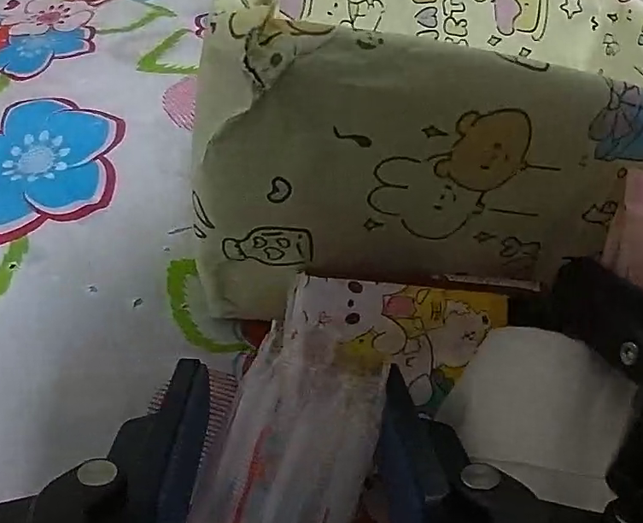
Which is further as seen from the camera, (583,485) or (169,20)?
(169,20)

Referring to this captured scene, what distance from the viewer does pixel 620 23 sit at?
214mm

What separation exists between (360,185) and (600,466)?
8.0cm

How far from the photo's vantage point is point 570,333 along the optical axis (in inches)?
4.56

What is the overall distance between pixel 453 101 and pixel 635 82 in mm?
170

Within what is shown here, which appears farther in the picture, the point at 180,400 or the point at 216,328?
the point at 216,328

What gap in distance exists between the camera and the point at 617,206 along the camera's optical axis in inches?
4.93

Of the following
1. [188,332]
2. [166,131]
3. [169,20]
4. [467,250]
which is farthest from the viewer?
[169,20]

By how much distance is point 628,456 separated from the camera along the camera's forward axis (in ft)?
0.221

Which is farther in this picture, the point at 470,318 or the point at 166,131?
the point at 166,131

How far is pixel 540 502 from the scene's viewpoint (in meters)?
0.072

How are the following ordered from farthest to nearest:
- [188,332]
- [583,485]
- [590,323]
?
[188,332] → [590,323] → [583,485]

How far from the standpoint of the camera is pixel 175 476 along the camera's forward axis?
8.2cm

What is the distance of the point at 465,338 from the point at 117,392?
0.317 feet

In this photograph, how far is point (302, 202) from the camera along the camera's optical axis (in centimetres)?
12.0

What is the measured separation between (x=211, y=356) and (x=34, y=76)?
7.74 inches

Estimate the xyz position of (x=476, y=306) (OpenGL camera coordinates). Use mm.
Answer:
(40, -12, -130)

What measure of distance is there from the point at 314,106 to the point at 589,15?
20.9 cm

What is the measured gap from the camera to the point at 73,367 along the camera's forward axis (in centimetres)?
14.2

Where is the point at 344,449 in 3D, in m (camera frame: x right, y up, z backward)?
(0.006, -0.042, -0.113)

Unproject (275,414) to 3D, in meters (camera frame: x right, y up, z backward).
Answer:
(-0.010, -0.035, -0.117)

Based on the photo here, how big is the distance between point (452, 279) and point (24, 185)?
16.5 cm

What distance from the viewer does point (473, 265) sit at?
0.462 ft
